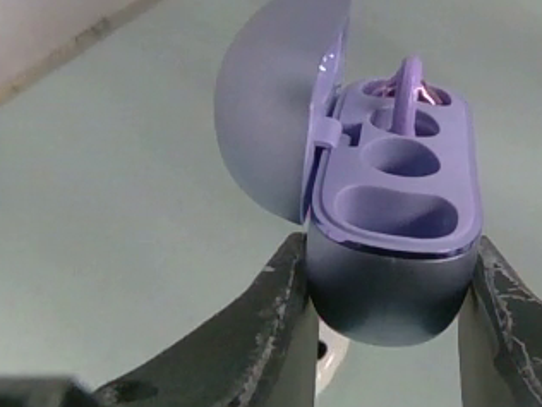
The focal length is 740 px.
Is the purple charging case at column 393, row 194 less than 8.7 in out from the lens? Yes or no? yes
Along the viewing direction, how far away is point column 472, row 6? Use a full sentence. Measured from the camera, point column 472, row 6 is 23.5 in away.
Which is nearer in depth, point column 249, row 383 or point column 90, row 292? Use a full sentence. Between point column 249, row 383 and point column 90, row 292, the one closer to the camera is point column 249, row 383.
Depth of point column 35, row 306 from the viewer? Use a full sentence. The depth of point column 35, row 306 is 18.8 in.
